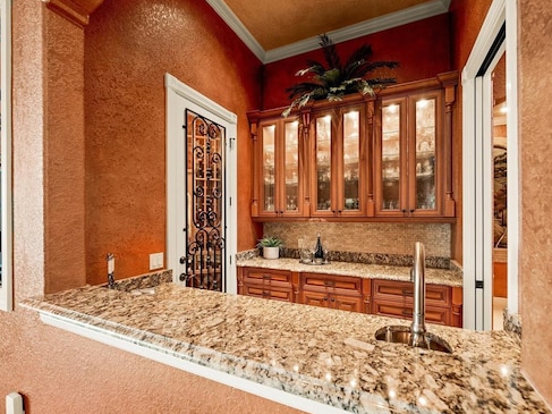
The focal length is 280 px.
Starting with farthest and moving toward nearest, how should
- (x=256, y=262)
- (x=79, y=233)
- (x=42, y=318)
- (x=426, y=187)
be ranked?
(x=256, y=262)
(x=426, y=187)
(x=79, y=233)
(x=42, y=318)

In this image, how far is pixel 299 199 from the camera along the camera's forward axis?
3175mm

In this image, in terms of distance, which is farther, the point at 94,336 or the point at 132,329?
the point at 94,336

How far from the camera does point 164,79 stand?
7.23 ft

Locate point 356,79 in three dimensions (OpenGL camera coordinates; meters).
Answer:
(0.83, 1.29, -2.89)

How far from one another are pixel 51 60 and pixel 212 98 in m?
1.54

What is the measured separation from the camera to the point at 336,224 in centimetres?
327

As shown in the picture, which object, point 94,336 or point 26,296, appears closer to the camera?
point 94,336

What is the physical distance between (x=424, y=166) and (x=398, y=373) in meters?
2.46

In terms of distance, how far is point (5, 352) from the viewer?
144cm

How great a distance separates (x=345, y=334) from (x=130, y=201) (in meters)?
1.64

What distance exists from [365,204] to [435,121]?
38.7 inches

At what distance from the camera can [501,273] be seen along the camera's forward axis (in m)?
1.77

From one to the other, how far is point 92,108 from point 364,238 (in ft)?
8.89

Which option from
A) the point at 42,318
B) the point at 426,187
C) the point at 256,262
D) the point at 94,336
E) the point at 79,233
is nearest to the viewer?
the point at 94,336

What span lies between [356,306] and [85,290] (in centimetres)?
217

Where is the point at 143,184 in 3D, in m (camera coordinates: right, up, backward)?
(-0.93, 0.15, -1.97)

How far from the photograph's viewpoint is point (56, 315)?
105cm

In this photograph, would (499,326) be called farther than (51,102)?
Yes

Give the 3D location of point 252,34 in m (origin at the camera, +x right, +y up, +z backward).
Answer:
(-0.27, 2.02, -3.36)

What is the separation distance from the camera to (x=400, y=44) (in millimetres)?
3075

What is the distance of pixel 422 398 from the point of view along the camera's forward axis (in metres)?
0.49

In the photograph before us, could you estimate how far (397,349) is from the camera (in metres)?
0.68
